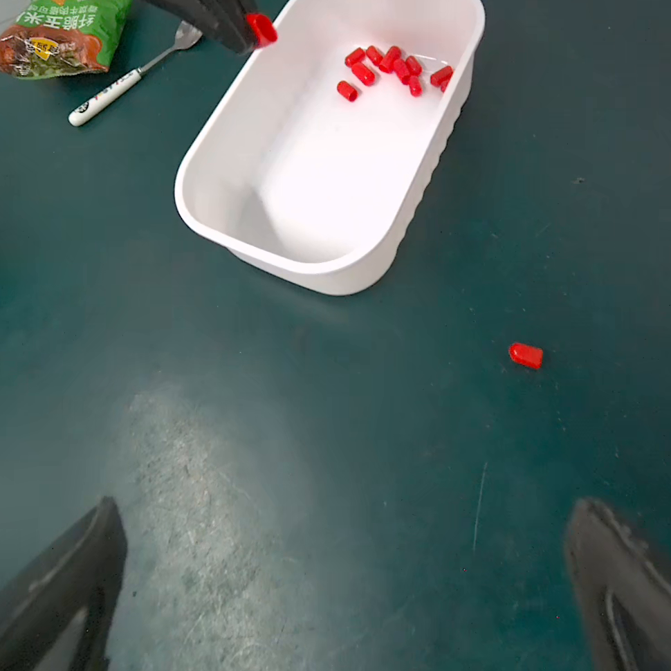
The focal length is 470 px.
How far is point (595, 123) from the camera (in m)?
0.366
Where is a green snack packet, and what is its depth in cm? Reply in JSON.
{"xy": [61, 39], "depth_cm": 50.1}
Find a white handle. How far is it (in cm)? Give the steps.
Pixel: (99, 102)
Edges: (70, 123), (140, 71)
Size in the image = sqrt((140 - 70)^2 + (123 - 71)^2) = 87 px
Real size ≈ 8.9 cm
Distance from the camera = focal length * real size / size in the image = 470 * 8.9 / 87 = 48.1 cm
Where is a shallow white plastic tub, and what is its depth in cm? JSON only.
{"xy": [306, 171], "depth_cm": 40.0}
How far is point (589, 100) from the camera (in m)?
0.376
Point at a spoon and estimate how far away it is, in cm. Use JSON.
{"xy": [131, 76], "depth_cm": 50.0}
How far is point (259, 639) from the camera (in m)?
0.260
